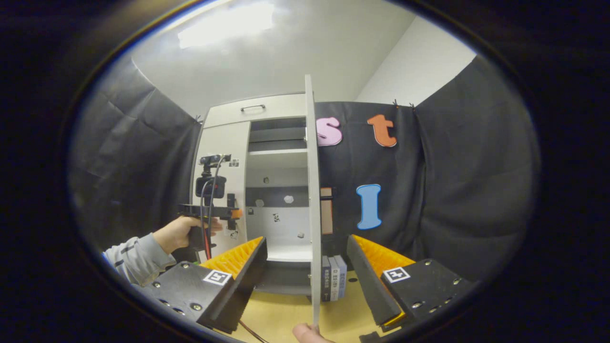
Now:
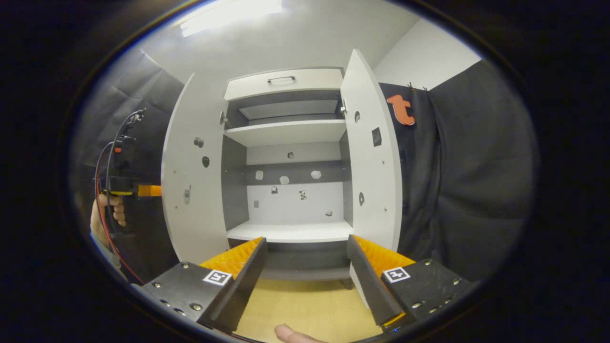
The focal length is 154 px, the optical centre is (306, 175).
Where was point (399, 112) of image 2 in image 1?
[380, 133]
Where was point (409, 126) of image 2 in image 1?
[390, 148]
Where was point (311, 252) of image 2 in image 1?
[283, 271]
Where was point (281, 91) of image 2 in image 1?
[253, 120]
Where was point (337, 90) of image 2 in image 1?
[304, 118]
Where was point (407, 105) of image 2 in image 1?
[389, 124]
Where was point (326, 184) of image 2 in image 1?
[298, 209]
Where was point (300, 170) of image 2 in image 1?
[274, 194]
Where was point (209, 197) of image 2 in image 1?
hidden
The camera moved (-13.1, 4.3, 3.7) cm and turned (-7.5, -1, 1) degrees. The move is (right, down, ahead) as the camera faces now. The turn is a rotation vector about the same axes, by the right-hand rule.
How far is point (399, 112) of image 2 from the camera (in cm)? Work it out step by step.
In image 1: (380, 133)
Lens distortion: too large to triangulate
Depth by eye ≈ 84.2 cm
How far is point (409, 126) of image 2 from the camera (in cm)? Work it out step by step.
In image 1: (390, 148)
Lens distortion: too large to triangulate
Depth by eye ≈ 84.6 cm
